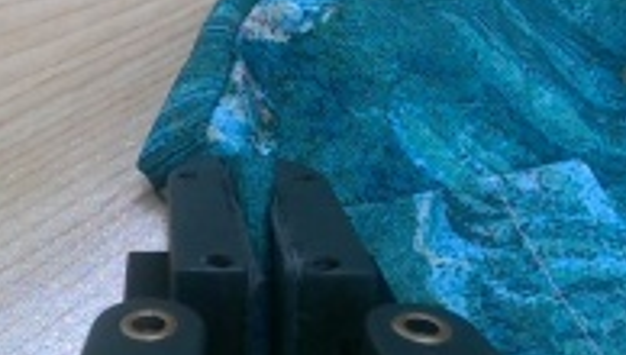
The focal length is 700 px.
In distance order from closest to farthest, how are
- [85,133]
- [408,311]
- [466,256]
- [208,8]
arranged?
[408,311] → [466,256] → [85,133] → [208,8]

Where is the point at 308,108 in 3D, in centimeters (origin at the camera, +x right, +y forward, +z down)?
(-0.1, 11.5, -1.1)

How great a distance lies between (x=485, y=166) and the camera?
109 mm

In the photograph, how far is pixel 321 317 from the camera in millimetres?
76

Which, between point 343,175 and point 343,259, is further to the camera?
point 343,175

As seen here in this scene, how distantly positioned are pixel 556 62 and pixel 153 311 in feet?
0.297

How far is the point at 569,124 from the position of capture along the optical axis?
0.120 metres

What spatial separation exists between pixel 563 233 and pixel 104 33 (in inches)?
3.51

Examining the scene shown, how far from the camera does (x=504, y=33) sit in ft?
0.441

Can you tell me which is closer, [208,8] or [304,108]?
[304,108]

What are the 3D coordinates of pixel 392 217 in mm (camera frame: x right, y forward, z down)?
(11, 102, 6)

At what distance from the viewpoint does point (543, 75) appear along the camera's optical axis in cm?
12.8

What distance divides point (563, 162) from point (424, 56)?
2.9 cm

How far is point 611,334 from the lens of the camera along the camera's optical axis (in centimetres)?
9.8

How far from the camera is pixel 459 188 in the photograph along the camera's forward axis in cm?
10.6

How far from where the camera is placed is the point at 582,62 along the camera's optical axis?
0.133 m

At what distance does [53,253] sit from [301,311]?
5.2 cm

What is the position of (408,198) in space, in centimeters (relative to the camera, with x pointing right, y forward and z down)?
(1.3, 10.4, 0.3)

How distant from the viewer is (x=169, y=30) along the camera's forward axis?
0.455 feet

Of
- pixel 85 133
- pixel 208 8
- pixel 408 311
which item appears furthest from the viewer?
pixel 208 8

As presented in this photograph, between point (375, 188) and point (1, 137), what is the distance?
0.066 meters

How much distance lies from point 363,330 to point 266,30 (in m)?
0.064

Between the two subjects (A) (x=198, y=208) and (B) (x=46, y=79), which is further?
(B) (x=46, y=79)
